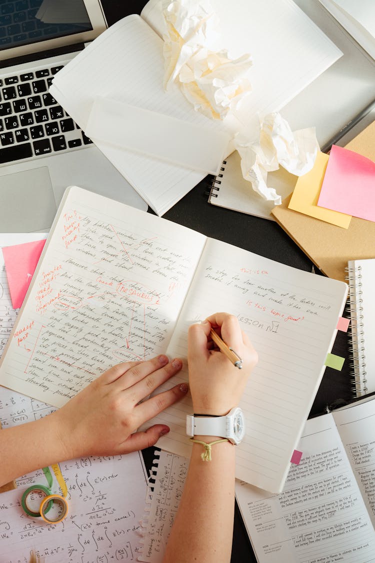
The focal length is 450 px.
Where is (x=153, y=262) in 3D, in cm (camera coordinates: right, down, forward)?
(-6, -3, 76)

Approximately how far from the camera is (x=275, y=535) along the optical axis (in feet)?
2.35

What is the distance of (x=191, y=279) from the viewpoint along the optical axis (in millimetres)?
766

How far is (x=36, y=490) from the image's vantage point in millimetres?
729

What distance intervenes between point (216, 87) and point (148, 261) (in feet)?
0.99

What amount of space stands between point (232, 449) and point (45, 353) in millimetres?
339

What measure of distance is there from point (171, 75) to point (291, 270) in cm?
38

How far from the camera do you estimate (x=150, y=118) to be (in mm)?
772

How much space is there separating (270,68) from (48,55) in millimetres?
390

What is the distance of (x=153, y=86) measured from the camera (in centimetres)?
78

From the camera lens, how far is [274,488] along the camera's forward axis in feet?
2.34

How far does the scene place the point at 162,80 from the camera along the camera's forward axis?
0.78m

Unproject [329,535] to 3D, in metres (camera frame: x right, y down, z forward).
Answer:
(0.22, 0.40, 0.71)

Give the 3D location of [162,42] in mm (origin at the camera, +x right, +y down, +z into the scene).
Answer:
(-44, -416, 788)

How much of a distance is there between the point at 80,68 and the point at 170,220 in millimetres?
303

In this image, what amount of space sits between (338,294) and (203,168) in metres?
0.31

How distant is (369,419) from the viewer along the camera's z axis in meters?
0.74

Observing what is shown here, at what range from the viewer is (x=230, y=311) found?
75 centimetres
